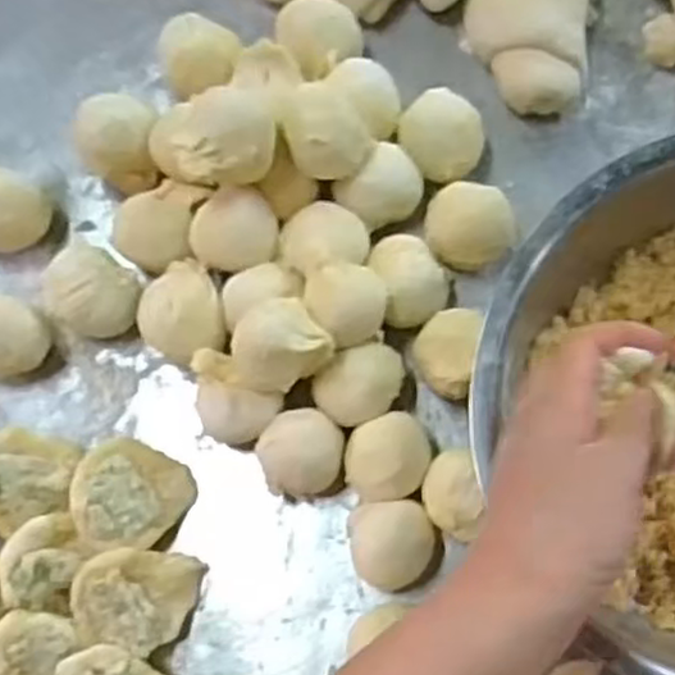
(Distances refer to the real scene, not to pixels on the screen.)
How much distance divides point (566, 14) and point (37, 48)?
0.300 m

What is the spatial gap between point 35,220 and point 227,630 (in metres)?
0.246

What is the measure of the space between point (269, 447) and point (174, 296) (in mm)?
99

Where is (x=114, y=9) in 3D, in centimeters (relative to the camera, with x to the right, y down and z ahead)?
(-12.0, -18.0, 56.4)

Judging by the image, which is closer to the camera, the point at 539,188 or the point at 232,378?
the point at 232,378

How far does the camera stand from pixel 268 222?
49.0cm

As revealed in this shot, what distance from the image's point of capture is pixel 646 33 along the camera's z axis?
51.3 cm

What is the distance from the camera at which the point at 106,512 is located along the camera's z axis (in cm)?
45.5

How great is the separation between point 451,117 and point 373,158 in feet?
0.155

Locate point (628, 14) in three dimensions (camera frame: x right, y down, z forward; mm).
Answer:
(177, -189, 530)

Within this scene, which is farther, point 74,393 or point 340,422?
point 74,393

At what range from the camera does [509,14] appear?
496 mm

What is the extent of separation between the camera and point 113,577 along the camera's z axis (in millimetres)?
439

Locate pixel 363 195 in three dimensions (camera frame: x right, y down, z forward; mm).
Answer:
(18, -73, 488)

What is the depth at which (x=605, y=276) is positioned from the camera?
466 mm

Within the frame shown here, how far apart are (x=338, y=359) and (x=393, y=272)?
59 millimetres

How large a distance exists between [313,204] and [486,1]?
149 mm

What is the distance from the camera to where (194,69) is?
1.686 ft

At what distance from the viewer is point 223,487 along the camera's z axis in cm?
49.5

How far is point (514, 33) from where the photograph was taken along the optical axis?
1.623ft
